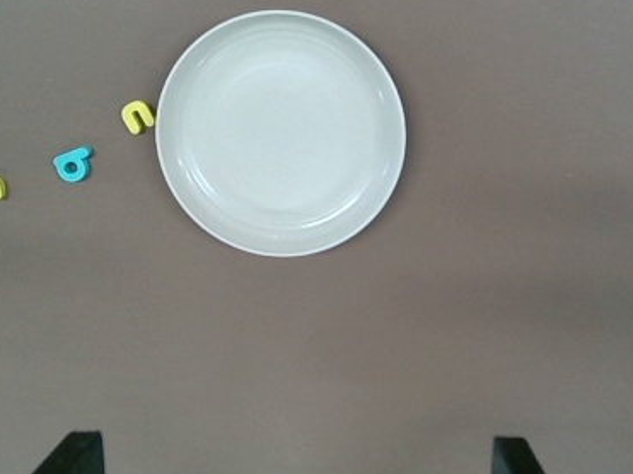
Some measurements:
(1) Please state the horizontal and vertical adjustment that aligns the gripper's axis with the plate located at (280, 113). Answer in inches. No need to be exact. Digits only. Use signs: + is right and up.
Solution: (-2, 4)
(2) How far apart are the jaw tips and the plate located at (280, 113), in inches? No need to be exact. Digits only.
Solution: 16
